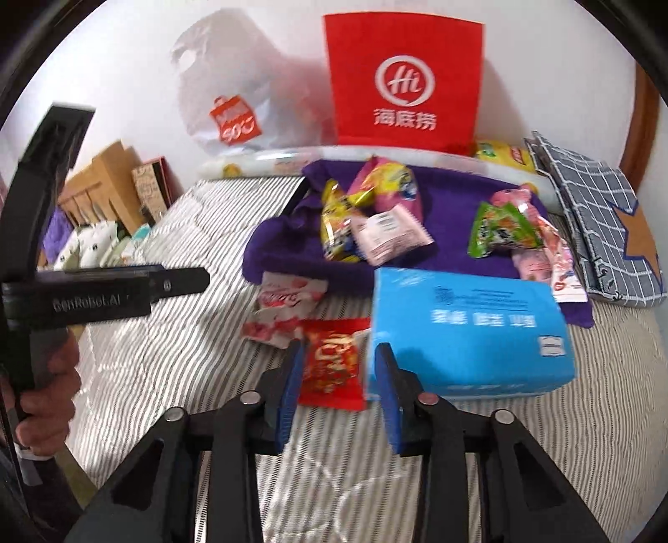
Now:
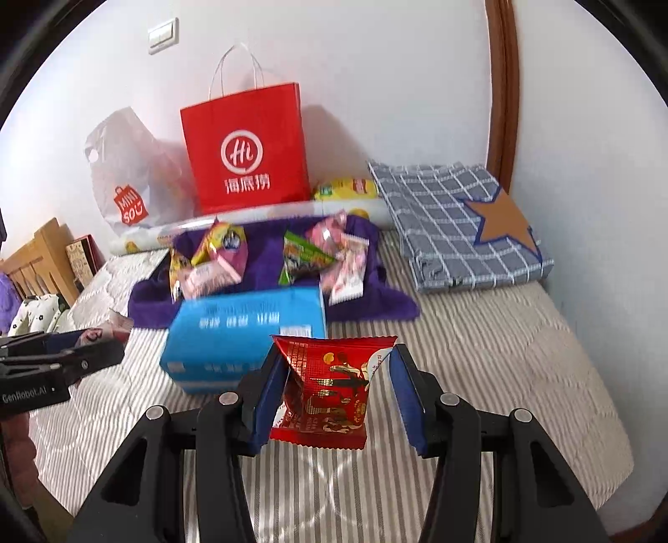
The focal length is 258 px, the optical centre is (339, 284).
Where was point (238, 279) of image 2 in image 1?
[427, 241]
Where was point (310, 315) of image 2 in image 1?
[558, 322]
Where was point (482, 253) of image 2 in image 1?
[629, 270]
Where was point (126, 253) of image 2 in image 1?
[222, 178]
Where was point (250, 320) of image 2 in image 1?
[505, 323]
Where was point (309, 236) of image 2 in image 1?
[497, 204]
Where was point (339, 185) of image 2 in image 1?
[497, 148]
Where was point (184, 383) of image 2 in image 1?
hidden
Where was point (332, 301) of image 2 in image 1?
[555, 301]
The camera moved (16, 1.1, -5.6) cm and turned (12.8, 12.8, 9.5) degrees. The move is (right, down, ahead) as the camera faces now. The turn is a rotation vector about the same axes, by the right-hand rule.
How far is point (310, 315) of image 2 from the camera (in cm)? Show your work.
Same point in image 1: (558, 322)
Lens distortion: too large to triangulate
Estimated depth ≈ 22.1 cm
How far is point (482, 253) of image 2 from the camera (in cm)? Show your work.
Same point in image 1: (629, 270)
Lens distortion: too large to triangulate
Estimated depth ≈ 34.7 cm
